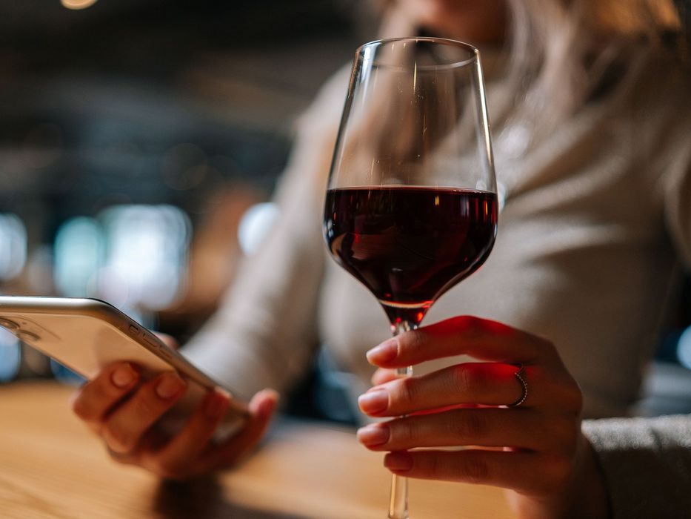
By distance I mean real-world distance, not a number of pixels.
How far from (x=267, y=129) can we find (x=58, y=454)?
852cm

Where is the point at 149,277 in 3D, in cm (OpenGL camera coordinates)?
(-336, -31, -1281)

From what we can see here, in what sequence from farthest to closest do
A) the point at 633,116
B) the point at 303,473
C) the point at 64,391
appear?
the point at 64,391 > the point at 633,116 > the point at 303,473

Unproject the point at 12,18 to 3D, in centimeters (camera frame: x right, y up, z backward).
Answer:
(-239, 173, -533)

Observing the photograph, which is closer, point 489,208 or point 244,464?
point 489,208

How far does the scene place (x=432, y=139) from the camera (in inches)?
20.9

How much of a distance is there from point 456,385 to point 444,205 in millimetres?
123

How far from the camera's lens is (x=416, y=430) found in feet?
1.66

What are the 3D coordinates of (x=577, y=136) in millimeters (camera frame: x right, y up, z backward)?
(310, 164, -1016)

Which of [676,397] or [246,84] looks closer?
[676,397]

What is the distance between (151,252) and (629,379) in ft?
40.8

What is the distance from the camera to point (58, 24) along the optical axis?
5.36m

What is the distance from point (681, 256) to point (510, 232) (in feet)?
0.72

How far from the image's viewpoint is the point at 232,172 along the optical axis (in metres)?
10.5

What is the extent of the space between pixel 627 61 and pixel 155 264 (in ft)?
40.8

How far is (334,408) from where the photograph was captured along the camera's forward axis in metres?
4.52

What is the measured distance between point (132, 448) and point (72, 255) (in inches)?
528

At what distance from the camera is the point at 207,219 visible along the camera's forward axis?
1137cm

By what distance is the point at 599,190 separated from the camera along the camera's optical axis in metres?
0.99

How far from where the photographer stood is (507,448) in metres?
0.59

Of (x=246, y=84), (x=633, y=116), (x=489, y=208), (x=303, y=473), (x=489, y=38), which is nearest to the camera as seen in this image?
(x=489, y=208)

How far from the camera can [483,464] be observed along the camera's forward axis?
0.52m
